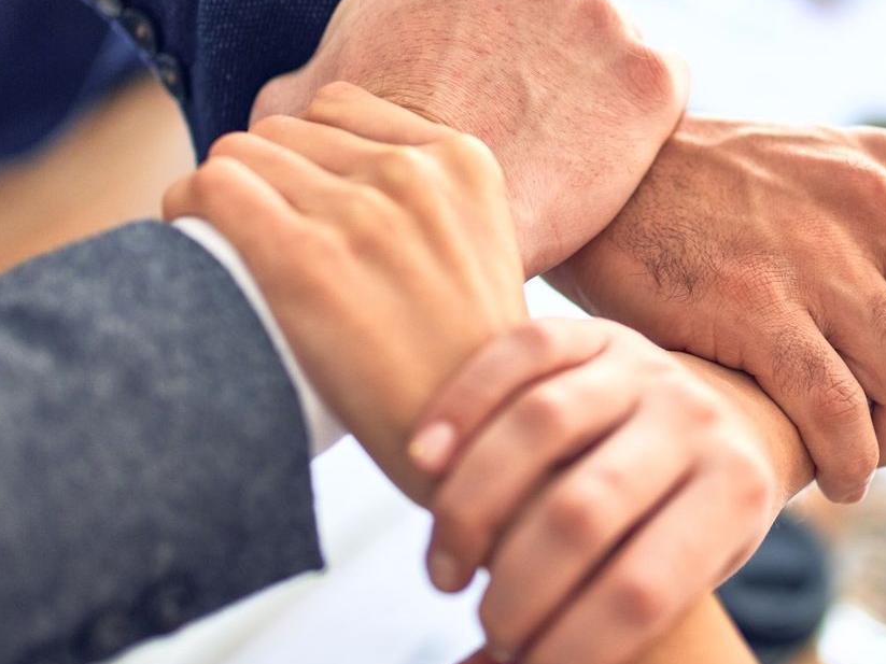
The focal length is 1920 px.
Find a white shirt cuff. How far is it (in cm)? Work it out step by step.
Position in the image: (251, 290)
Edges: (199, 219), (334, 441)
Size in pixels = sqrt((334 - 199)^2 + (441 - 219)^2) = 260 px
Real size: about 9.4 cm
Depth = focal length * real size / size in pixels = 1920 * 9.4 / 260 = 69.4 cm
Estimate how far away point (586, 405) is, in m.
0.68
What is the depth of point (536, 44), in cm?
82.8
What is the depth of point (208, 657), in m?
1.02
